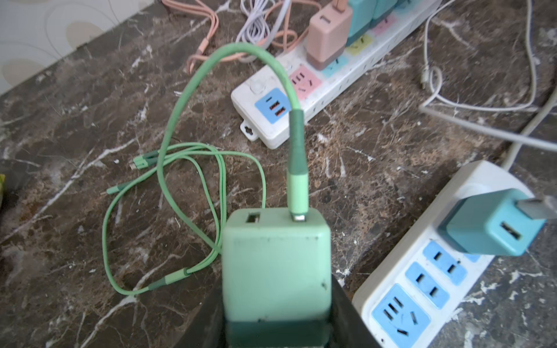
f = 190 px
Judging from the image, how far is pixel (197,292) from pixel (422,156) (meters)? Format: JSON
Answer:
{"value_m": 0.280}
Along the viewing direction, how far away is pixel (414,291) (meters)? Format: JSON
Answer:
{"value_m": 0.160}
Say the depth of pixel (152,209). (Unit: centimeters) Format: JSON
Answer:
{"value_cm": 23.0}
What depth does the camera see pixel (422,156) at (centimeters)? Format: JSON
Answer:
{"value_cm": 21.9}
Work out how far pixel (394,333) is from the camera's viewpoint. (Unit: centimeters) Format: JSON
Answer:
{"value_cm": 15.3}
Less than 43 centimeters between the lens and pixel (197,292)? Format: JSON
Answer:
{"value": true}
